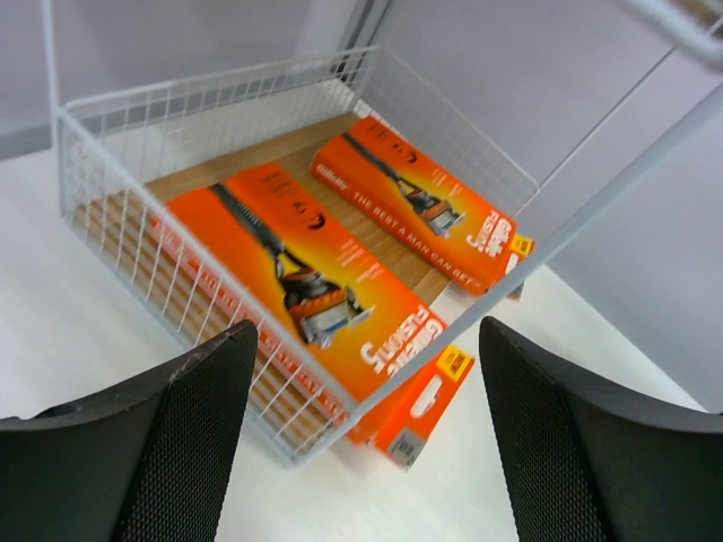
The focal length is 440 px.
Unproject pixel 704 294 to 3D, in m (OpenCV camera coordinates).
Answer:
(0.353, 0.022, 0.459)

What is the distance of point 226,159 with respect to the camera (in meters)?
0.322

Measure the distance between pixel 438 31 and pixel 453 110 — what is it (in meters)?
0.084

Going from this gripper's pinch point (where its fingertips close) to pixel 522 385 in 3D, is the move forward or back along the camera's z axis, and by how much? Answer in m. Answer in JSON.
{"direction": "back", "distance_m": 0.044}

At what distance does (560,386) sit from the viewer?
8.7cm

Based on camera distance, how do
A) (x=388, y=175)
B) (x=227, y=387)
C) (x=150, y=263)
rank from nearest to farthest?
(x=227, y=387), (x=150, y=263), (x=388, y=175)

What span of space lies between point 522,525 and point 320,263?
194mm

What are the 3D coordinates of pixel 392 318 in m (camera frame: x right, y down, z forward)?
(0.015, 0.029, 0.277)

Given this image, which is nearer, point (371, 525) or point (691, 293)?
point (371, 525)

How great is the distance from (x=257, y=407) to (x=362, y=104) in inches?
13.86

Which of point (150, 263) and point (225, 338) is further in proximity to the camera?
point (150, 263)

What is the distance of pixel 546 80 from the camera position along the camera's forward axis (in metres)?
0.444

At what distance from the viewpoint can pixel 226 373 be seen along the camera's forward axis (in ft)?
0.387

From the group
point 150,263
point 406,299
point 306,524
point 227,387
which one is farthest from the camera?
point 406,299

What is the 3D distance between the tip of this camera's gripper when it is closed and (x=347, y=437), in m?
0.116

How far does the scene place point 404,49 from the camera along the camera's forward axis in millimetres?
502

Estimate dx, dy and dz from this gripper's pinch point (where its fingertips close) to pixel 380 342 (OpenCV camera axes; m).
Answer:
(0.009, 0.023, 0.112)

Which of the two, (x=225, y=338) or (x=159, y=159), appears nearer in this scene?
(x=225, y=338)

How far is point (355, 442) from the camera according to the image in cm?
23.6

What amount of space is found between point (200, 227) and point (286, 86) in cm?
23.8

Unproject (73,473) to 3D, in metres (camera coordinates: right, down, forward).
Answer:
(-0.039, 0.027, 0.058)

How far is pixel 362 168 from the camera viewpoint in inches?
14.27

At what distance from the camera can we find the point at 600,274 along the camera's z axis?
0.503m

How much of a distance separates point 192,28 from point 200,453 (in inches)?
13.19

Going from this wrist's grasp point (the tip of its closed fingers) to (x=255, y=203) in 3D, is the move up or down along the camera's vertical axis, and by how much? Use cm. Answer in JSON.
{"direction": "up", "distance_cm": 6.3}

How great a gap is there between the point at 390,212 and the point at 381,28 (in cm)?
27.1

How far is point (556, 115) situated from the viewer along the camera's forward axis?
45.4 centimetres
